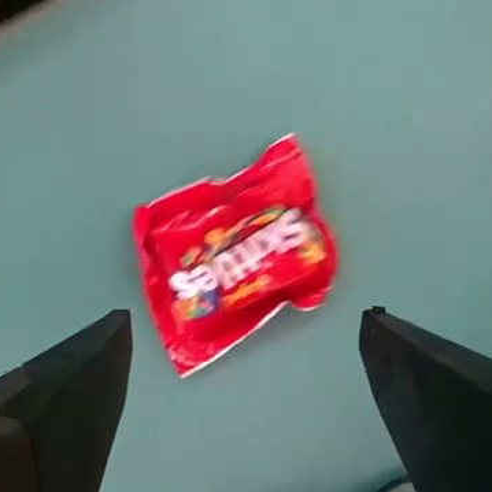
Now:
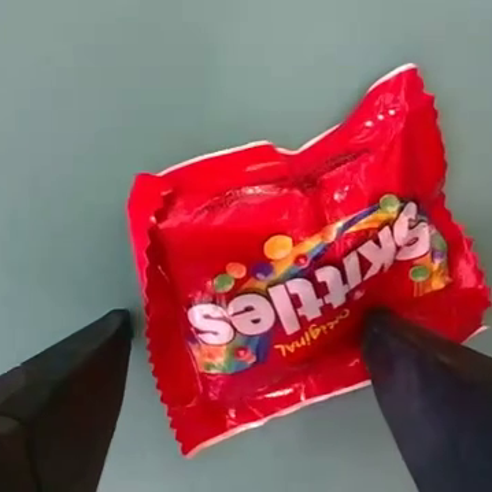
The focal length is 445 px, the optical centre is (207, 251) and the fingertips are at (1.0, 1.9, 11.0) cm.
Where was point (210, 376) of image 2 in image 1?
[187, 321]
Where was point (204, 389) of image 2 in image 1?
[185, 331]
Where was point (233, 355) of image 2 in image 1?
[199, 305]
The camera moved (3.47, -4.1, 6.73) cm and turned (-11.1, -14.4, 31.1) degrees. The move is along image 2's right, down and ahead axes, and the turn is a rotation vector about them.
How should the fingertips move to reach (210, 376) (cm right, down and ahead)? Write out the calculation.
Match in image 1: (187, 321)
Lens distortion: small
Without the rotation = (187, 321) rotated by (11.1, 14.4, -31.1) degrees = (311, 209)
Shift in y = 209 − 376 = -167 px
Pixels from centre = 209 − 251 = -42 px
Depth = (focal length × move down − pixels from centre × move ahead) ÷ shift = (445 × (-4.1) − (-42) × 6.73) ÷ (-167) = (-1824.5 − (-282.66)) ÷ (-167) = -1541.84 ÷ (-167) = 9.2 cm
Right of the camera = (x − centre x) × depth ÷ focal length = (210 − 207) × 9.2 ÷ 445 = 0.1 cm
Down from the camera = (y − centre y) × depth ÷ focal length = (376 − 251) × 9.2 ÷ 445 = 2.6 cm
From the fingertips = (right, down, depth) − fingertips = (0.1, 2.6, 9.2) − (1.0, 1.9, 11.0) = (-0.9, 0.7, -1.8) cm
Between the fingers? yes
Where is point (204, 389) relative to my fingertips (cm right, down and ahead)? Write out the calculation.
Match in image 1: (185, 331)
Lens distortion: small
Without the rotation = (185, 331) rotated by (11.1, 14.4, -31.1) degrees = (315, 218)
Shift in y = 218 − 389 = -171 px
Pixels from centre = 218 − 251 = -33 px
Depth = (focal length × move down − pixels from centre × move ahead) ÷ shift = (445 × (-4.1) − (-33) × 6.73) ÷ (-171) = (-1824.5 − (-222.09)) ÷ (-171) = -1602.41 ÷ (-171) = 9.4 cm
Right of the camera = (x − centre x) × depth ÷ focal length = (204 − 207) × 9.4 ÷ 445 = -0.1 cm
Down from the camera = (y − centre y) × depth ÷ focal length = (389 − 251) × 9.4 ÷ 445 = 2.9 cm
From the fingertips = (right, down, depth) − fingertips = (-0.1, 2.9, 9.4) − (1.0, 1.9, 11.0) = (-1.1, 1.0, -1.6) cm
Between the fingers? yes
